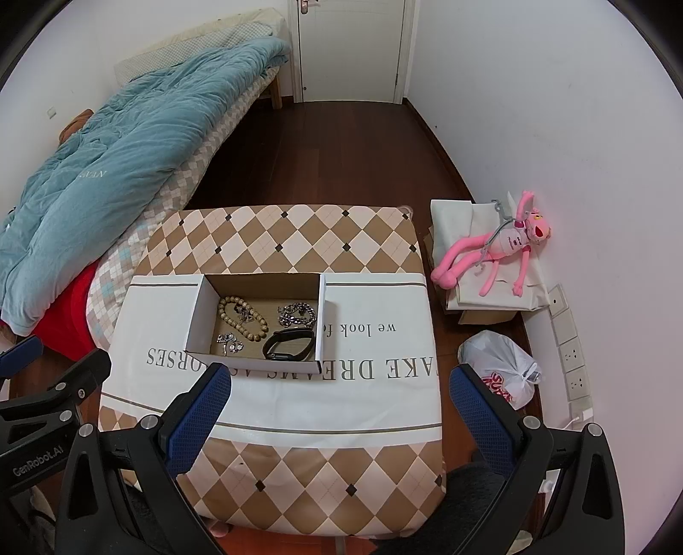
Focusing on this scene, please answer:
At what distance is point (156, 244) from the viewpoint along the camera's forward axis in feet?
1.537

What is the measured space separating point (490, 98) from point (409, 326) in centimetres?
106.2

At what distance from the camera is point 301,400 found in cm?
33.3

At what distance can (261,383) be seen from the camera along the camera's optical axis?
34.3cm

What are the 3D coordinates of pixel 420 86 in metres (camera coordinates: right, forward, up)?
(0.600, 1.441, 1.508)

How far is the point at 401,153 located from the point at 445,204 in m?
0.750

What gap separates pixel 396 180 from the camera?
1271mm

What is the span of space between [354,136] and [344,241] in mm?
1369

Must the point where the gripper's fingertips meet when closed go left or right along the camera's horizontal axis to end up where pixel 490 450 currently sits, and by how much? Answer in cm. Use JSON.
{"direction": "right", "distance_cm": 5.1}

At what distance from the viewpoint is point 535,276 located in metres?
0.676

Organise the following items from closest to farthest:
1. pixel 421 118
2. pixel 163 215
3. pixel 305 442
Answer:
pixel 305 442 < pixel 163 215 < pixel 421 118

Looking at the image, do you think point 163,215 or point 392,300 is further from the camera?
point 163,215

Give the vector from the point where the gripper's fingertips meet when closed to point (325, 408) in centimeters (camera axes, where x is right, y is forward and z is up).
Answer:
(-2.0, 20.0, -12.2)

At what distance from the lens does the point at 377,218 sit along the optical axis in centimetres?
49.9

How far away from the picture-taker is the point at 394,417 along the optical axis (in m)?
0.323

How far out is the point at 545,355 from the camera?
25.29 inches

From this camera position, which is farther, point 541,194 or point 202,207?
point 202,207

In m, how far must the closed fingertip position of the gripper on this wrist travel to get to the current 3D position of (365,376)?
0.240

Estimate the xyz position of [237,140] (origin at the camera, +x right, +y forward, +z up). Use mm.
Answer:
(-695, 1499, 1030)

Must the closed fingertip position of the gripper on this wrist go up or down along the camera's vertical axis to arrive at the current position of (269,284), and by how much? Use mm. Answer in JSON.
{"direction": "up", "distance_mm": 44}

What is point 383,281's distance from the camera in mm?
428

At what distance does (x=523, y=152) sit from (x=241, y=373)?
1035mm

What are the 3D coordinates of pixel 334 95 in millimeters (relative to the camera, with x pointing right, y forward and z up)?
(-38, 1792, 1657)

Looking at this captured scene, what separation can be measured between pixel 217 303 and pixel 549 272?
2.925 ft

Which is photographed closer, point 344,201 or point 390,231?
point 390,231

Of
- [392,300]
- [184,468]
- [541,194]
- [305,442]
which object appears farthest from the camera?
[541,194]

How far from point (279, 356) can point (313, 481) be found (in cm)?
17.8
